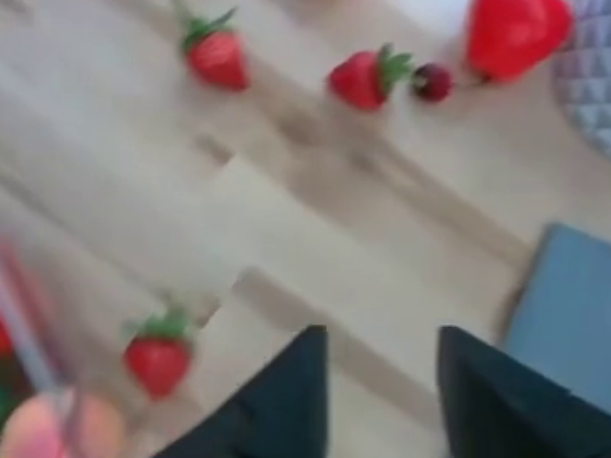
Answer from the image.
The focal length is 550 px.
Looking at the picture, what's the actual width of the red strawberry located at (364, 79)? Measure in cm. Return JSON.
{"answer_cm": 3.7}
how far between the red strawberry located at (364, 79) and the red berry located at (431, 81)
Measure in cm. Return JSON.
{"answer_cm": 4.4}
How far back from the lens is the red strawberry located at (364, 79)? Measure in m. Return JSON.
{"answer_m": 0.299}
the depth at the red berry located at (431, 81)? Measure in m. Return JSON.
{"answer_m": 0.317}
